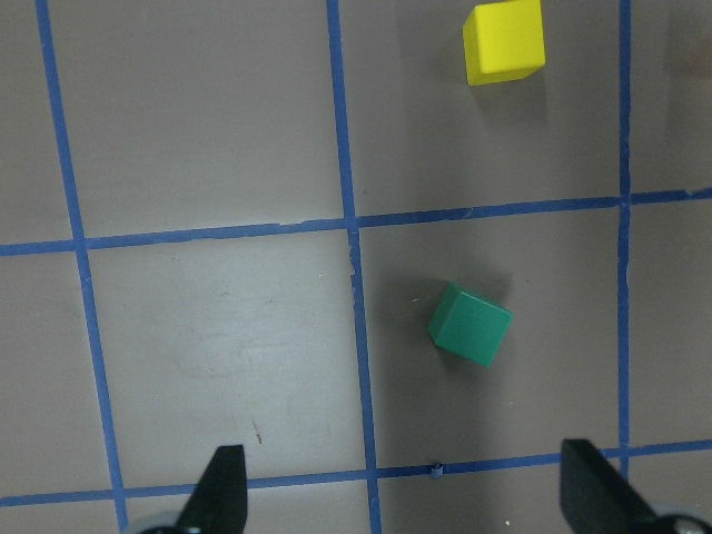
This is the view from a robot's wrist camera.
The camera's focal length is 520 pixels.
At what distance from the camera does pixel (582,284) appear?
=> 46.4 centimeters
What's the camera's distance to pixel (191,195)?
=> 44.7 centimeters
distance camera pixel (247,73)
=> 43.3 centimeters
